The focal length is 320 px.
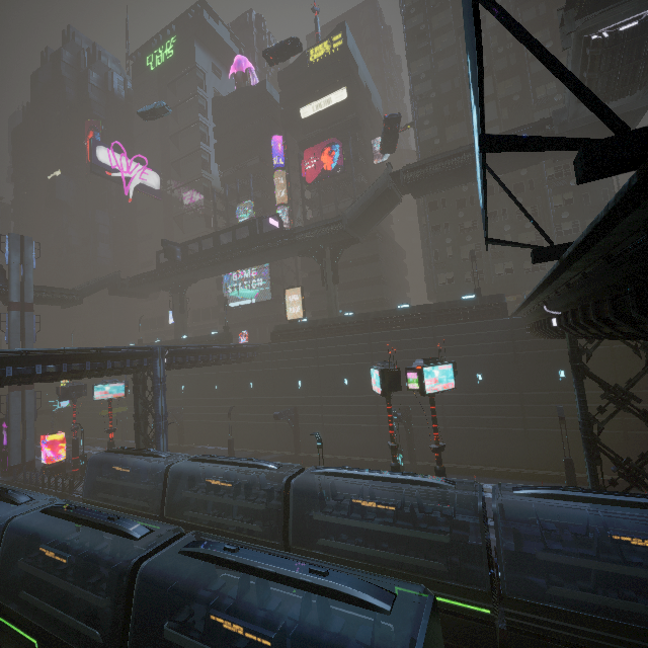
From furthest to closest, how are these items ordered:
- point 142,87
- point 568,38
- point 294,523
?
point 142,87
point 568,38
point 294,523

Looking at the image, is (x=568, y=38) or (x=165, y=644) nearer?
(x=165, y=644)

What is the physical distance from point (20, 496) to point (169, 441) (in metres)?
31.6

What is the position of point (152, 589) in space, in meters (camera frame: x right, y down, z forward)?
(-5.04, 7.81, 9.52)

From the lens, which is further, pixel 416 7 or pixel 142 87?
pixel 142 87

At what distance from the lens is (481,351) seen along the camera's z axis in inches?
1065

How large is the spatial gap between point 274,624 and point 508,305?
120ft

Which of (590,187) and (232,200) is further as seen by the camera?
(232,200)

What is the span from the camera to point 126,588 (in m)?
9.34

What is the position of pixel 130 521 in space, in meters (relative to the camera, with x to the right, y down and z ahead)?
(-6.71, 6.85, 11.21)

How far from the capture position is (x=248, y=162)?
5522cm

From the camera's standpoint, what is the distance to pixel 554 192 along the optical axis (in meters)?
33.4

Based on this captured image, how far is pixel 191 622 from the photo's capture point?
9227mm

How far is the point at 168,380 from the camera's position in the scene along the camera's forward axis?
44500 millimetres

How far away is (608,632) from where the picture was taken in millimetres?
9391

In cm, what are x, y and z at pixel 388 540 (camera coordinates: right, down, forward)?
(296, 996, 1493)

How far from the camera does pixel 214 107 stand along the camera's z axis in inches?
2266

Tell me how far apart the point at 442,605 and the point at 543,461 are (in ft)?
61.1

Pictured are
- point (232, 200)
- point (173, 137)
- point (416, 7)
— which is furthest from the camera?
point (173, 137)

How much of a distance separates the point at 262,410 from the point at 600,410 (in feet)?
100

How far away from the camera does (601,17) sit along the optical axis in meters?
20.3

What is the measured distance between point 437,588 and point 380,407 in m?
19.4

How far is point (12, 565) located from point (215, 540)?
783 centimetres
